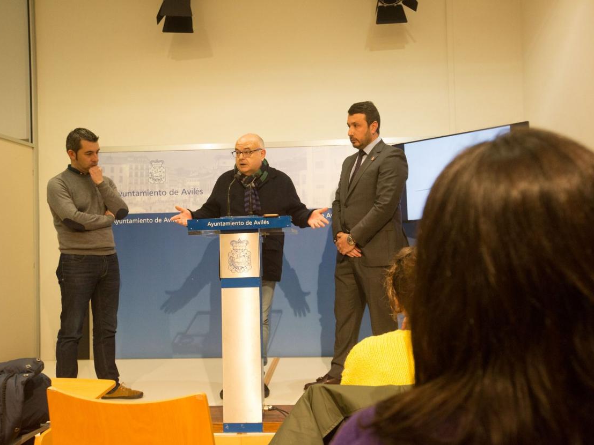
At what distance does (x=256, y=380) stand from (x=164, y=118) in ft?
9.41

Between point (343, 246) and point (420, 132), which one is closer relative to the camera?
point (343, 246)

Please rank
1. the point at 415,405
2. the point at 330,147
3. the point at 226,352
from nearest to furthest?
the point at 415,405 → the point at 226,352 → the point at 330,147

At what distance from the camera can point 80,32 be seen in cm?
483

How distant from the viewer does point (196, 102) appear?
189 inches

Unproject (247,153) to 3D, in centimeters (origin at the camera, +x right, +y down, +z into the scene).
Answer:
(-32, -44, 339)

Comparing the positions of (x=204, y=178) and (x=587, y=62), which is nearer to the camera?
(x=587, y=62)

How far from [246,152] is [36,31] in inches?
112

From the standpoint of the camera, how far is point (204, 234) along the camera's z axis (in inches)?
117

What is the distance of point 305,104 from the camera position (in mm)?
4737

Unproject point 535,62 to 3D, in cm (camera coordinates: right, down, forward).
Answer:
(193, -129, 435)

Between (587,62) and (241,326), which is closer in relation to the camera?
(241,326)

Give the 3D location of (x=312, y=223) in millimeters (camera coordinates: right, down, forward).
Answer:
(90, 5, 3106)

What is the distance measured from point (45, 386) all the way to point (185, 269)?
2113 millimetres

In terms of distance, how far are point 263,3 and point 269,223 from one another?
110 inches

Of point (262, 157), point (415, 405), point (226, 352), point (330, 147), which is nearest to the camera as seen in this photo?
point (415, 405)

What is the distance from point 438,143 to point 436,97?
72cm

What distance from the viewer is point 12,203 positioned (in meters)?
4.44

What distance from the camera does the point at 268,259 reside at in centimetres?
360

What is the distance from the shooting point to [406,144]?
435 cm

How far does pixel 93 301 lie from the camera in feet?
11.6

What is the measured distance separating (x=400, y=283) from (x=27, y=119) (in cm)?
413

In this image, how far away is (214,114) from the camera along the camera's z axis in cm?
479
